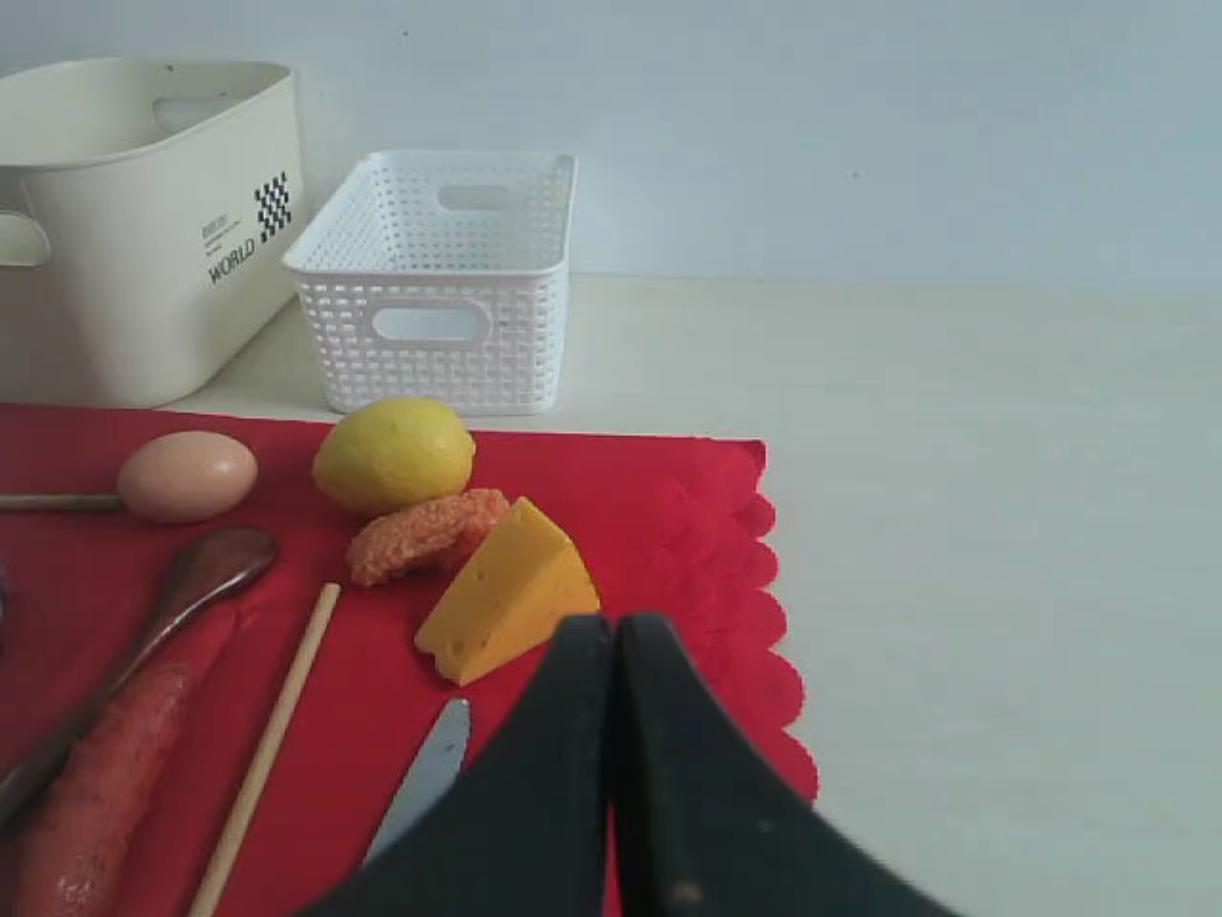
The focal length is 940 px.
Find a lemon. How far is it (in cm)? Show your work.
Position in the image: (401, 453)
Endpoints: (313, 477), (467, 432)
Apparent span = √((467 − 313)² + (477 − 432)²) = 160 px
True span ≈ 7.2 cm
Distance = focal length × true span / apparent span = 940 × 7.2 / 160 = 42.3 cm
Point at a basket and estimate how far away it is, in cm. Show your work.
Position in the image: (392, 319)
Endpoints: (294, 280), (567, 284)
Apparent span = √((567 − 294)² + (284 − 280)²) = 273 px
True span ≈ 13.8 cm
Distance = focal length × true span / apparent span = 940 × 13.8 / 273 = 47.5 cm
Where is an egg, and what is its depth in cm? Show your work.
Position in the image: (188, 476)
Endpoints: (187, 430), (187, 522)
Apparent span = 522 − 430 = 92 px
True span ≈ 4.2 cm
Distance = focal length × true span / apparent span = 940 × 4.2 / 92 = 42.9 cm
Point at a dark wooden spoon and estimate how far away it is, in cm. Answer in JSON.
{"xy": [222, 562], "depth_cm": 39.5}
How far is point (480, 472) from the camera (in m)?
0.456
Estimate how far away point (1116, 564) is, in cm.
42.1
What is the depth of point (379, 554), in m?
0.389
